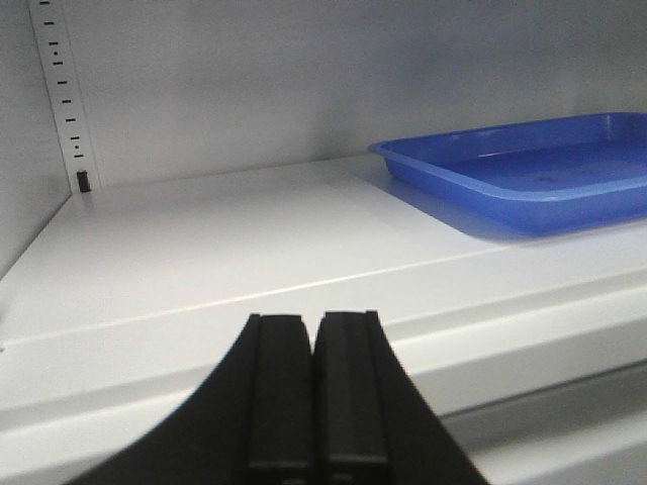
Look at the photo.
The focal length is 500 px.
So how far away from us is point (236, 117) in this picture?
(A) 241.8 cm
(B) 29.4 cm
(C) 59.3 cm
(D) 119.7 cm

C

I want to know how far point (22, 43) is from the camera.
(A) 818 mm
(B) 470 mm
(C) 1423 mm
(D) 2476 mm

B

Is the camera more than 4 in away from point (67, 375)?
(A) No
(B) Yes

B

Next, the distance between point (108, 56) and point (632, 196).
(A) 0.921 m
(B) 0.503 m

B

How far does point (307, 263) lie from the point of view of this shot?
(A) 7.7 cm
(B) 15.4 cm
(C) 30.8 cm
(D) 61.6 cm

C

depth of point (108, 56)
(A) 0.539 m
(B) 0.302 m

A

